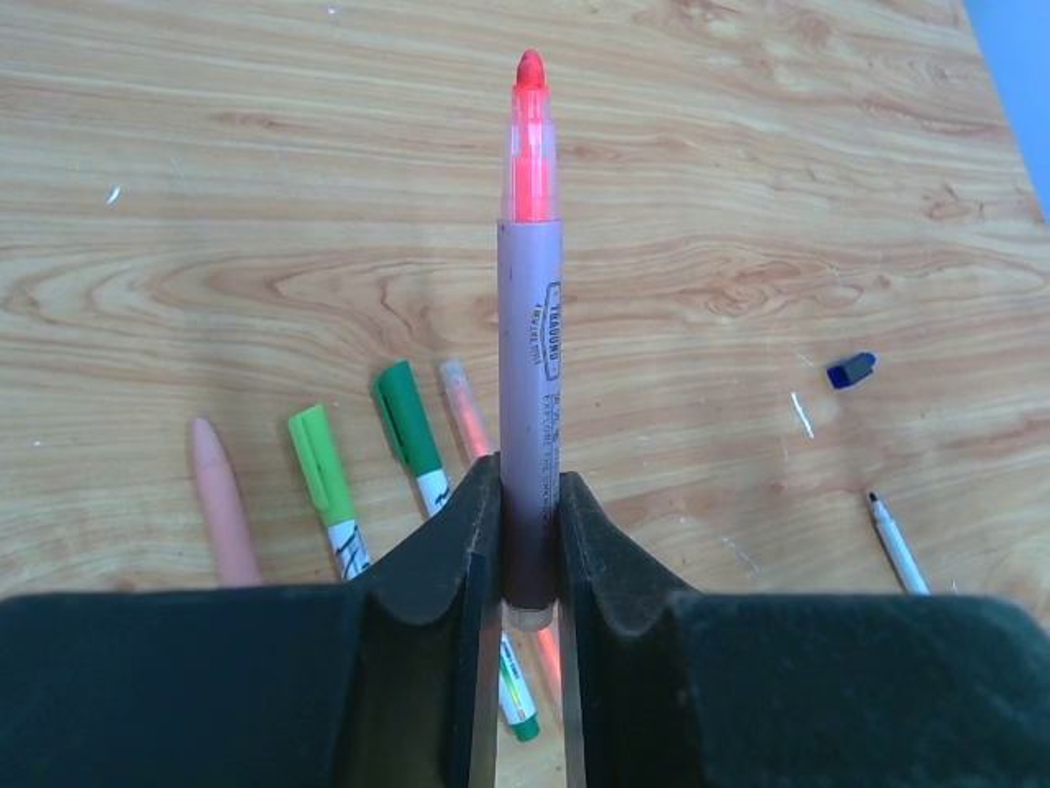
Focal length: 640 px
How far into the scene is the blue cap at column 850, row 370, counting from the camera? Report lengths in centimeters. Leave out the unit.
35.3
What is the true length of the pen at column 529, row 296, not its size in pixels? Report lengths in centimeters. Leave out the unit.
10.2
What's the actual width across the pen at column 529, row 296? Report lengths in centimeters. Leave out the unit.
1.1
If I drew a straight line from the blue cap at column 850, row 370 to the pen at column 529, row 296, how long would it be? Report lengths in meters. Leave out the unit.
0.303
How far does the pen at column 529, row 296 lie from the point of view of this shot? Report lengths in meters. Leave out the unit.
0.106
